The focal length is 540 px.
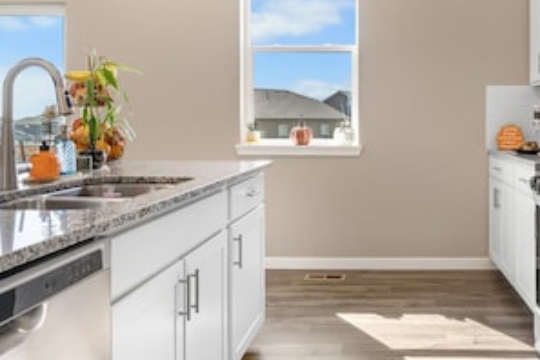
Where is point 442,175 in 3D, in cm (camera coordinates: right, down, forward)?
(126, -3, 378)

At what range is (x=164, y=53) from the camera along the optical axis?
4138 millimetres

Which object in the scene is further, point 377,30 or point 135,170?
point 377,30

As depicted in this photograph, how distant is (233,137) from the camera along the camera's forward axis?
161 inches

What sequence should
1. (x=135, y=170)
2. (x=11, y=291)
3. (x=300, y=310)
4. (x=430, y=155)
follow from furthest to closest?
(x=430, y=155) → (x=300, y=310) → (x=135, y=170) → (x=11, y=291)

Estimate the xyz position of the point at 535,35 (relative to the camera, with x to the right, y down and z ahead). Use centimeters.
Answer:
(183, -99, 335)

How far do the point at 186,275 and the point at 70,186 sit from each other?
0.66m

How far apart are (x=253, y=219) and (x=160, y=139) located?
5.97ft

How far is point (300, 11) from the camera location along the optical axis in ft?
13.1

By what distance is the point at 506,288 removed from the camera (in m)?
3.34

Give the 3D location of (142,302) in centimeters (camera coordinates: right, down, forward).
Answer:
(-30, 30, 149)

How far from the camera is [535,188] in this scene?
2.26m

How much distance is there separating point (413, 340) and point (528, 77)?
2.10 meters

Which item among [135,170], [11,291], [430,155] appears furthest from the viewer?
[430,155]

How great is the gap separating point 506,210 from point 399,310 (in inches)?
36.3

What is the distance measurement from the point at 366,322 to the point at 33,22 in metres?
3.39

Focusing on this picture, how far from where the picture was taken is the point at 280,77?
4108 mm

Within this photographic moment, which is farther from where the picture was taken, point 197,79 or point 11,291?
point 197,79

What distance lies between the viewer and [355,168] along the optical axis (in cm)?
392

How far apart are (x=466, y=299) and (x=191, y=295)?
78.3 inches

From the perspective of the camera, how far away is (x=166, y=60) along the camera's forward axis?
4.14m

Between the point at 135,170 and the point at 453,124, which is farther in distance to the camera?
the point at 453,124

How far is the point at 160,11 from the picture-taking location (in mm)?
4102
